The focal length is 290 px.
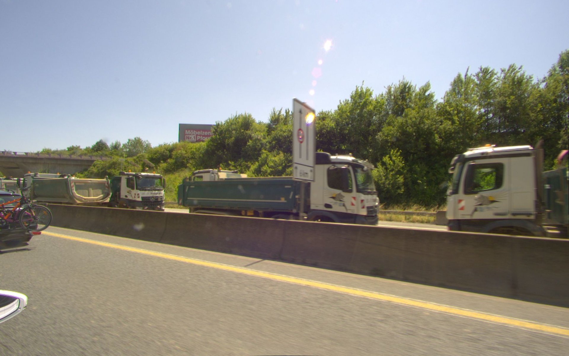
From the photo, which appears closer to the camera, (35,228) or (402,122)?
(35,228)

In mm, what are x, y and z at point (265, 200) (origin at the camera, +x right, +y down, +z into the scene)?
(-744, 633, 11291)

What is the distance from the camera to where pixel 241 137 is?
4609 cm

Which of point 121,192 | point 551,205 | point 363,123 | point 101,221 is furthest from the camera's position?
point 363,123

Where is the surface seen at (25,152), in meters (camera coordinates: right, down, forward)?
(-59.57, -6.74, 66.78)

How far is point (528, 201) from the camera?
24.1 feet

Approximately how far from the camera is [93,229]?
1022 cm

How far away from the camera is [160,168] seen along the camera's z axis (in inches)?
2232

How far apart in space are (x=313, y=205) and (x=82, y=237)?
7.37m

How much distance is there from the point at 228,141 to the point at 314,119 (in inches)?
1717

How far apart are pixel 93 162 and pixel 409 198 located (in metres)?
69.8

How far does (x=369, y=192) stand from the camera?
9929mm

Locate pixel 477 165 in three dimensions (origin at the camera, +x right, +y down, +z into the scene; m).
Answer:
(5.23, -0.47, 7.89)

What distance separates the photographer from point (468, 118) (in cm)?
2793

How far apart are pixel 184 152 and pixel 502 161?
53067 mm

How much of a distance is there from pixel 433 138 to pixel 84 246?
90.8ft

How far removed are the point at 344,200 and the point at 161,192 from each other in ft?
51.4

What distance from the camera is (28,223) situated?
6.88 m

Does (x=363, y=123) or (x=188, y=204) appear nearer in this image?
(x=188, y=204)

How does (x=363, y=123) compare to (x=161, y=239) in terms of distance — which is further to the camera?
(x=363, y=123)

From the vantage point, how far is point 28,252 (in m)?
6.70

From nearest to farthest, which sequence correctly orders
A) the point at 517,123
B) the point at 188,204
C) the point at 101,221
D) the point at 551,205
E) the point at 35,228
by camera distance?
the point at 35,228
the point at 551,205
the point at 101,221
the point at 188,204
the point at 517,123

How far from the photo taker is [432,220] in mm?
20954
